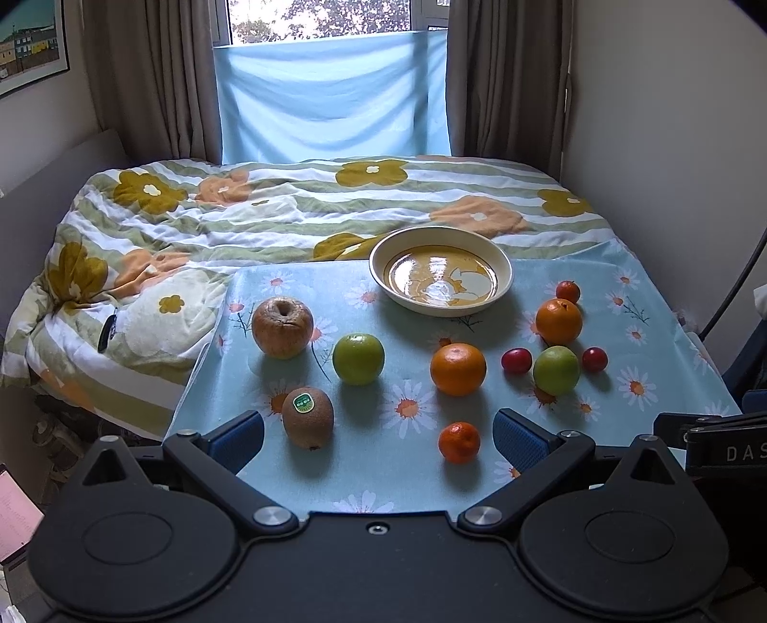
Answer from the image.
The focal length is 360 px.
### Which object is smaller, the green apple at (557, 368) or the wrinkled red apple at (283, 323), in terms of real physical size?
The green apple

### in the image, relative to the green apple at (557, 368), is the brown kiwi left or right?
Left

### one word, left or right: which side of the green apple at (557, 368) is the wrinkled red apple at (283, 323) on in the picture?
Left

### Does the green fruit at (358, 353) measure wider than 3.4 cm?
Yes

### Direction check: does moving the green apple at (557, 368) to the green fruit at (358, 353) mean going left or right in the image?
Left

